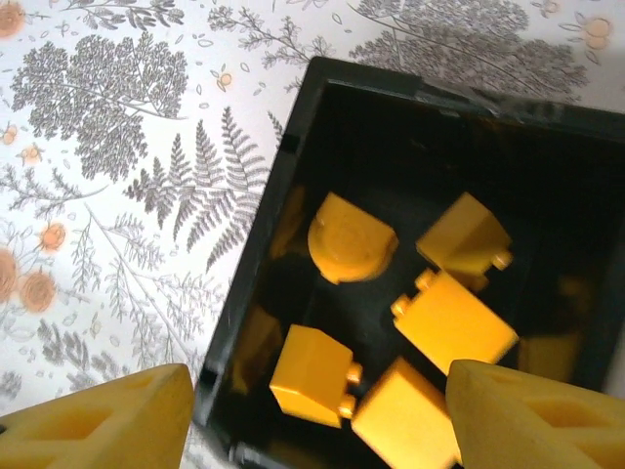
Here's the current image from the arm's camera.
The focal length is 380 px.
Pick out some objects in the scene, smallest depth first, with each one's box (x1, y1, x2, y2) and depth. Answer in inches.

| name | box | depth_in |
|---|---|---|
| yellow plastic block | [231, 306, 283, 395] | 6.1 |
| yellow plastic block | [309, 192, 398, 284] | 6.2 |
| yellow plastic block | [392, 270, 518, 374] | 6.2 |
| yellow plastic block | [351, 359, 459, 469] | 6.2 |
| yellow plastic block | [416, 192, 512, 290] | 6.4 |
| yellow plastic block | [270, 324, 362, 428] | 6.7 |
| black plastic box | [194, 59, 625, 469] | 6.9 |

